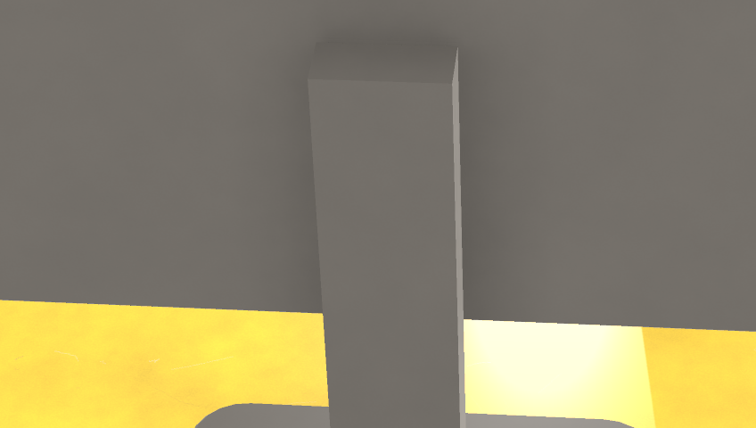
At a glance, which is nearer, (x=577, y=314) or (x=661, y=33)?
(x=661, y=33)

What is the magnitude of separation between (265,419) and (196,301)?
0.510 ft

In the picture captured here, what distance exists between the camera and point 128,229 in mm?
1074

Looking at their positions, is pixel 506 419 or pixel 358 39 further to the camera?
pixel 506 419

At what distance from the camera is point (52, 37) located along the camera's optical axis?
1019 millimetres

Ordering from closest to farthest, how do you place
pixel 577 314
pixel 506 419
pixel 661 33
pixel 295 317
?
pixel 661 33 → pixel 577 314 → pixel 506 419 → pixel 295 317

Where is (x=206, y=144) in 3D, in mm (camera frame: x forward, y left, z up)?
(1043, 69, 28)

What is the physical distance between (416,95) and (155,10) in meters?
0.11

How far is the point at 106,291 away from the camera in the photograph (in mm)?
1096

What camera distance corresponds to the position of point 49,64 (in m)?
1.03

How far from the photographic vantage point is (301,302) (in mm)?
1088

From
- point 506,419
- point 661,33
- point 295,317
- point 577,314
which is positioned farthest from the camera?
point 295,317

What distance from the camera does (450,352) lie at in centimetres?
106.1

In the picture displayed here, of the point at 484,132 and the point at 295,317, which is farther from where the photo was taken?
the point at 295,317

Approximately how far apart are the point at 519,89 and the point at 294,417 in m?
0.28

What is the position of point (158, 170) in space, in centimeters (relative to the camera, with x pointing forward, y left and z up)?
(105.3, 8.9, 1.8)

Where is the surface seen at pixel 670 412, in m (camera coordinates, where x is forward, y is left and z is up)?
(1.244, -0.140, -0.095)

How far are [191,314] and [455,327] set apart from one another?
29.1 centimetres

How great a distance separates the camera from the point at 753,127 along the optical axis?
3.310 ft

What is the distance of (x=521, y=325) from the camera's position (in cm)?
129.9

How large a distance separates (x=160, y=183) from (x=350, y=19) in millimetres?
116

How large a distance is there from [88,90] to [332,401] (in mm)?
168

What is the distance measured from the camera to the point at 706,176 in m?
1.03
